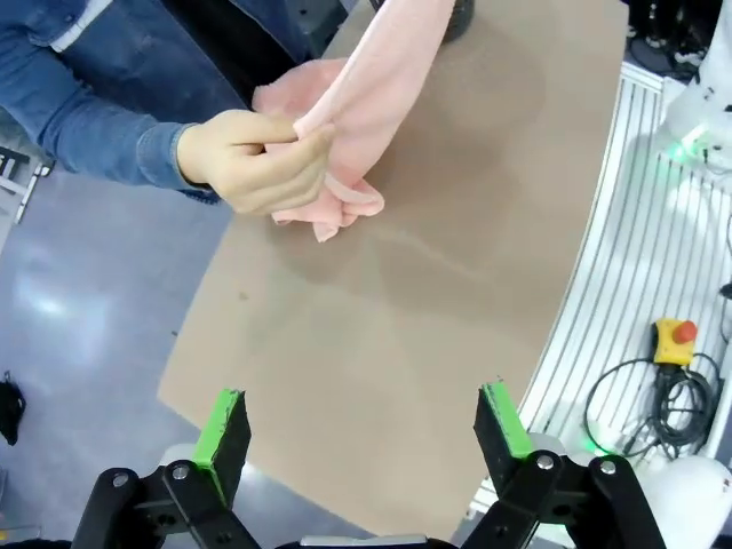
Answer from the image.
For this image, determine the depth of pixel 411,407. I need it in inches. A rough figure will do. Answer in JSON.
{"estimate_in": 24}
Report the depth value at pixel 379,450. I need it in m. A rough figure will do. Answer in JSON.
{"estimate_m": 0.61}
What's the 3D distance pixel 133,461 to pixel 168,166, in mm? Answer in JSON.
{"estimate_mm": 1911}
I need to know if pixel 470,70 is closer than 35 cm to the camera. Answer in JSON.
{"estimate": false}
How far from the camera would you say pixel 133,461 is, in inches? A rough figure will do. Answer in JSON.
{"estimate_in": 66}
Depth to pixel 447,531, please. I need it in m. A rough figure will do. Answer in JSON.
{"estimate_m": 0.56}
